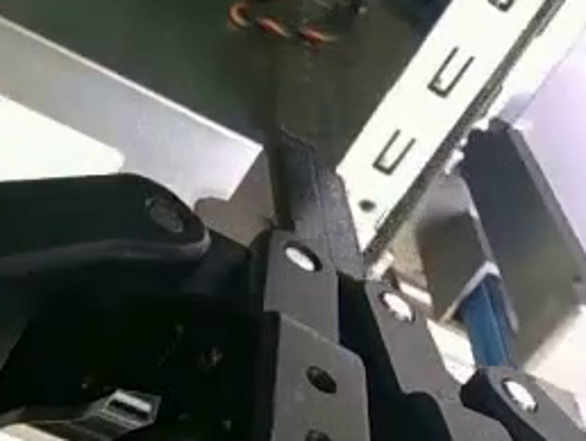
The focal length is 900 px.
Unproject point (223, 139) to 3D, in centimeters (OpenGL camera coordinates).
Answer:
(-1.7, 2.0, -21.8)

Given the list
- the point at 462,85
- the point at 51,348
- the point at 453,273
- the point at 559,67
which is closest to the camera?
the point at 51,348

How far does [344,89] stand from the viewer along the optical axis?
0.798ft

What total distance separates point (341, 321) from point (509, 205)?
23.6cm

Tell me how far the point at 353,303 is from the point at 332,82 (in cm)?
14.5

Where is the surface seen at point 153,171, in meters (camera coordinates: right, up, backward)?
(-0.035, 0.012, -0.222)

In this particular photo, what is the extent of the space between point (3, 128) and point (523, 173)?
20.6 cm

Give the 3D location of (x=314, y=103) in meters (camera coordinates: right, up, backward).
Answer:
(0.006, 0.033, -0.252)

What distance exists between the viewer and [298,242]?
120 mm

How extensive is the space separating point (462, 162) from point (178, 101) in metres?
0.205

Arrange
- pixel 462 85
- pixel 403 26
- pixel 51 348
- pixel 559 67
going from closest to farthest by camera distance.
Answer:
pixel 51 348, pixel 462 85, pixel 403 26, pixel 559 67

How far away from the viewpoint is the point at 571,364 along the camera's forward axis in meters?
0.272

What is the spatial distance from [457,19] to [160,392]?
11.1 centimetres

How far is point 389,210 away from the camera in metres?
0.212

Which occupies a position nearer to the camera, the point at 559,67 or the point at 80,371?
the point at 80,371

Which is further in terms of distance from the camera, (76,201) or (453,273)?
(453,273)

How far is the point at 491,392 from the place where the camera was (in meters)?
0.113

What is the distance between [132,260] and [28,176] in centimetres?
13.3

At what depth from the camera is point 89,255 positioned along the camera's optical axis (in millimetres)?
94

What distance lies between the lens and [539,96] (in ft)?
1.224

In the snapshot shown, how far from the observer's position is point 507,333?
1.173 ft

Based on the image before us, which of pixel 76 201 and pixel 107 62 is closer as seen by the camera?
pixel 76 201

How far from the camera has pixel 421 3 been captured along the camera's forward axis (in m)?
0.203
